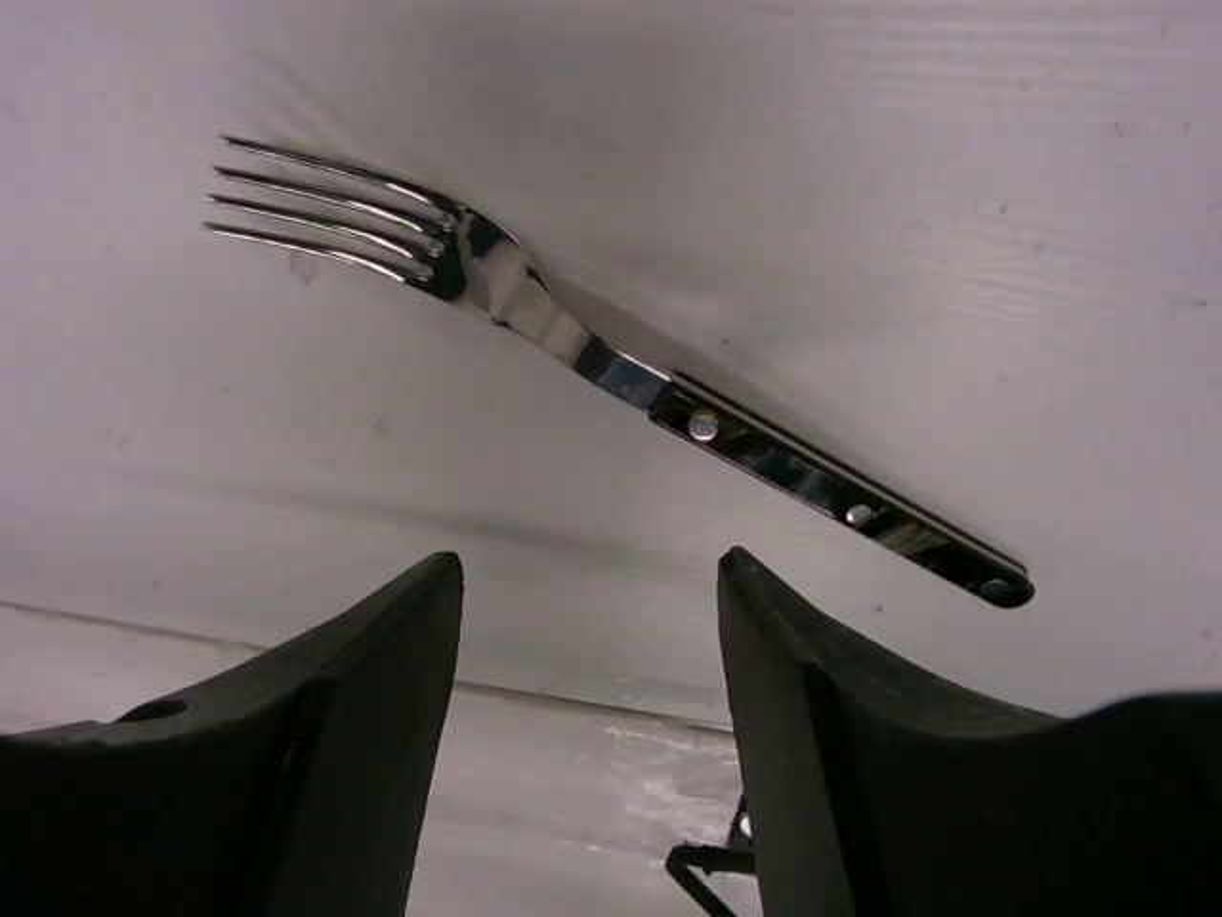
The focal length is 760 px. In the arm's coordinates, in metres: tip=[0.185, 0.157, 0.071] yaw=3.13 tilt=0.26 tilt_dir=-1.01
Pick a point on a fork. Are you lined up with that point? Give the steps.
Fork: pixel (430, 243)
Where the gripper would land: (621, 419)
Error right in the image ≈ -0.041 m
Error up in the image ≈ 0.045 m
Image right, in the arm's axes = (cos(yaw), sin(yaw)) = (cos(3.13), sin(3.13)) = (-1.000, 0.012)
Image up, in the arm's axes = (-sin(yaw), cos(yaw)) = (-0.012, -1.000)
Move = error right × image right + error up × image up = -0.041 × (-1.000, 0.012) + 0.045 × (-0.012, -1.000) = (0.040, -0.045) m
Target = tip + move = (0.185, 0.157) + (0.040, -0.045) = (0.225, 0.112) m
Distance to move = √(0.040² + (-0.045)²) = 0.060 m
Lined up (within 0.02 m)? 0.060 ≥ 0.02, so no
